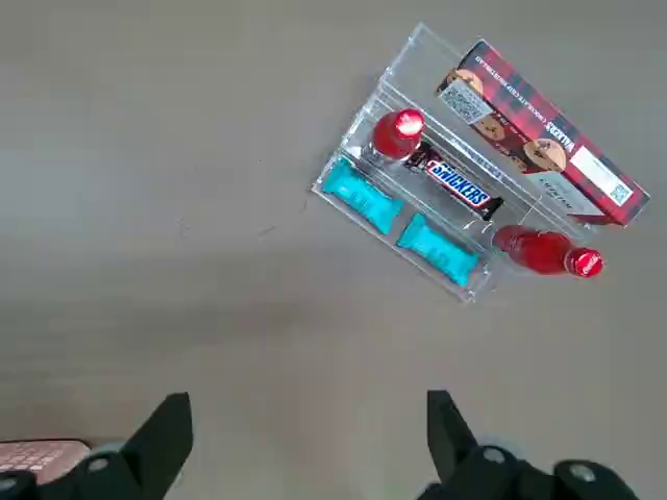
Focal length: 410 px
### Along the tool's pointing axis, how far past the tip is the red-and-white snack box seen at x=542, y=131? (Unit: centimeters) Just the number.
25.7

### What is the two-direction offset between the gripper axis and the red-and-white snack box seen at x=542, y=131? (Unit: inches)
right: 8.3, up: 5.7

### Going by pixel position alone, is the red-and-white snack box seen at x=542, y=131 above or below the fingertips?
above

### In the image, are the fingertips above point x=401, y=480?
yes

